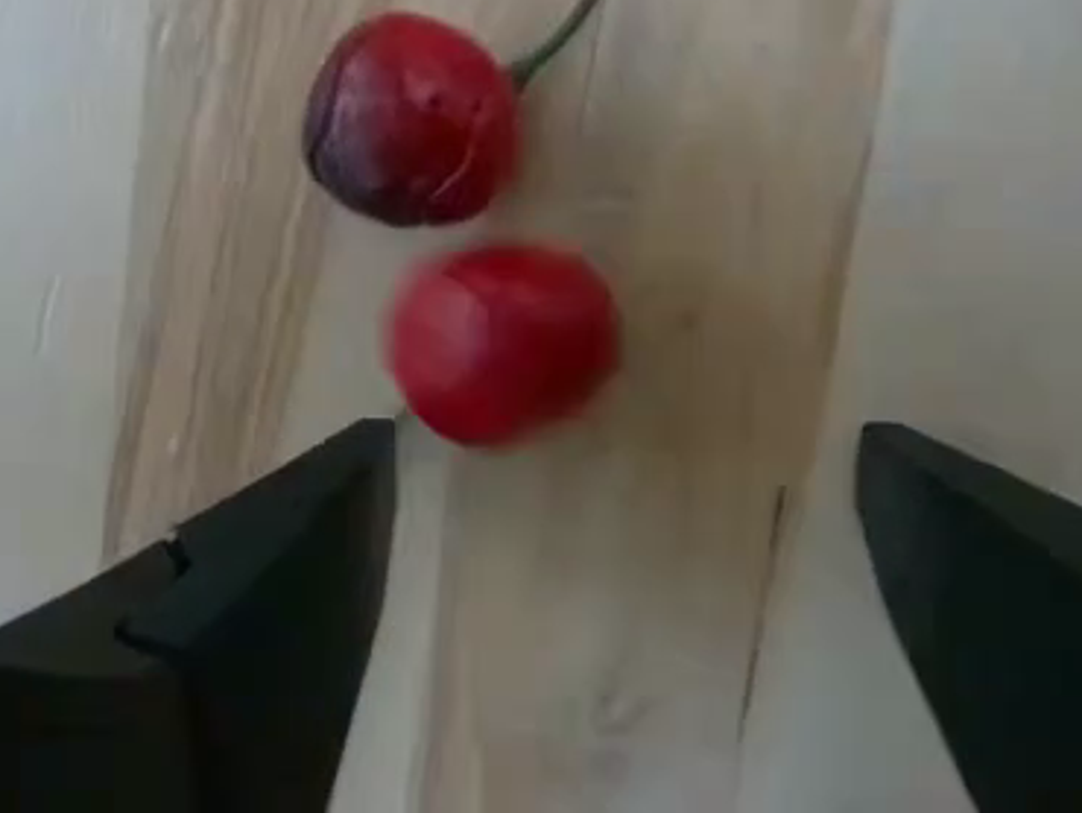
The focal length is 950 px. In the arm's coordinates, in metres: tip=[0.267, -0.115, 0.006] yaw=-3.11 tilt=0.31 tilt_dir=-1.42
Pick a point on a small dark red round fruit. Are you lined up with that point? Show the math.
Small dark red round fruit: at (507, 317)
Where the gripper would land: (628, 451)
Error right in the image ≈ -0.012 m
Error up in the image ≈ 0.018 m
Image right, in the arm's axes = (cos(yaw), sin(yaw)) = (cos(-3.11), sin(-3.11)) = (-1.000, -0.032)
Image up, in the arm's axes = (-sin(yaw), cos(yaw)) = (0.032, -1.000)
Move = error right × image right + error up × image up = -0.012 × (-1.000, -0.032) + 0.018 × (0.032, -1.000) = (0.013, -0.018) m
Goal = tip + move = (0.267, -0.115) + (0.013, -0.018) = (0.280, -0.133) m
Distance to move = √(0.013² + (-0.018)²) = 0.022 m
Lined up (within 0.02 m)? 0.022 ≥ 0.02, so no
